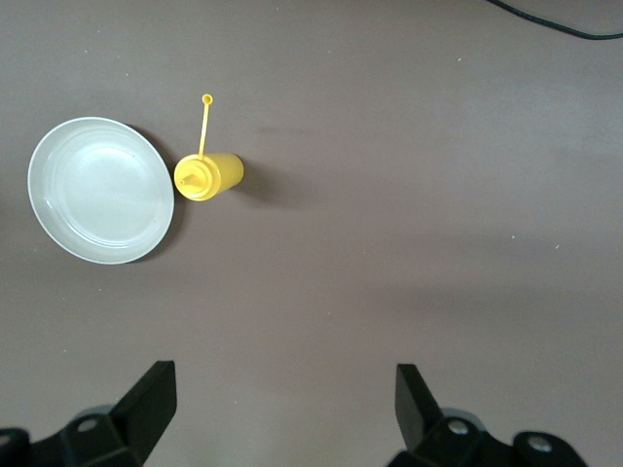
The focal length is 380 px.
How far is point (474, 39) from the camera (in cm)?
46.9
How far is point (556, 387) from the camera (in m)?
0.57
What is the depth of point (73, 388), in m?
0.60
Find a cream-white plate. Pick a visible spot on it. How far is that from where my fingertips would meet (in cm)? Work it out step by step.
Where the fingertips would meet: at (289, 372), depth ≈ 16.4 cm
Cream-white plate: at (100, 187), depth ≈ 51.8 cm
Ahead = object depth - fingertip depth = 51.8 - 16.4 = 35.4 cm
Right of the fingertips ≈ -28.4 cm
Down from the fingertips ≈ -12.6 cm
Distance = √(ahead² + right² + down²) = √(35.4² + (-28.4)² + (-12.6)²) = 47.1 cm
